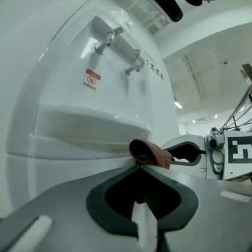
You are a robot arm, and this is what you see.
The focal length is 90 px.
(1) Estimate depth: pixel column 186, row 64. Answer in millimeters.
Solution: 2654
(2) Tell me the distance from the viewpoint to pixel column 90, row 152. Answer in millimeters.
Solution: 119
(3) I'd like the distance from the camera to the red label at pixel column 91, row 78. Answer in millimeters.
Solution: 177
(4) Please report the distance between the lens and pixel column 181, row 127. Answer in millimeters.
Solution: 6420
